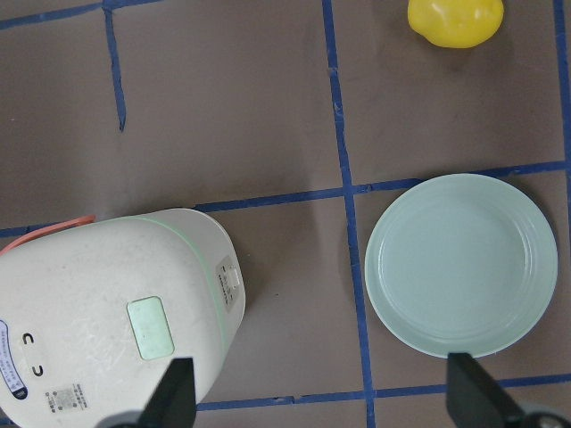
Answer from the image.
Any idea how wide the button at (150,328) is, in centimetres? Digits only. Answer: 2.6
